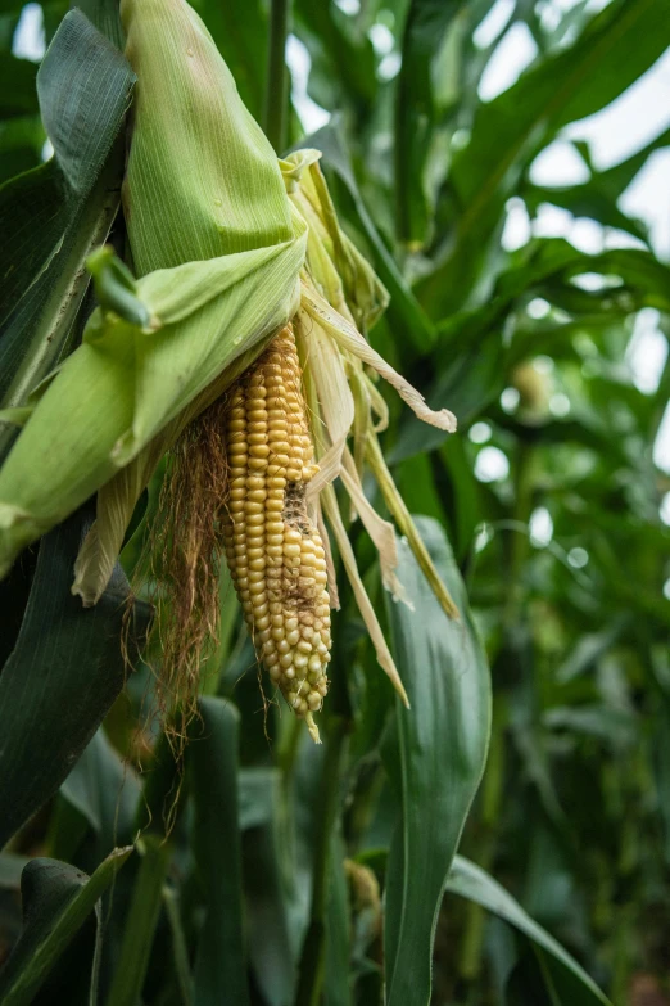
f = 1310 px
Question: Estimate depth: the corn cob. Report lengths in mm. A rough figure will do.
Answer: Roughly 490 mm.

